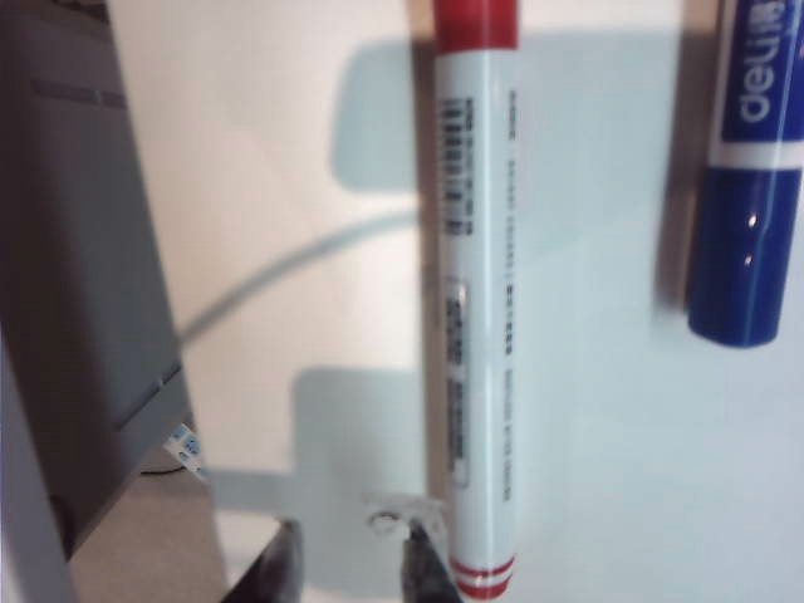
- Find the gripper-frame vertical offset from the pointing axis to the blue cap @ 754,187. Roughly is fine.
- up by 5 cm
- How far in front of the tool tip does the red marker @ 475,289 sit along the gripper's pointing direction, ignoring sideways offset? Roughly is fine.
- 3 cm
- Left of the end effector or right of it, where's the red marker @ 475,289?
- right
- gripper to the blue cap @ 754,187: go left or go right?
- right
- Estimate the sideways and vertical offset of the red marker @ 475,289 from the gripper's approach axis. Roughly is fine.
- right by 2 cm, then up by 3 cm
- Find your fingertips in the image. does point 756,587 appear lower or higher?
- lower
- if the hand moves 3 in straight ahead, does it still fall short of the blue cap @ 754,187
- no
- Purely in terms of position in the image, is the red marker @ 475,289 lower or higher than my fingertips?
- higher
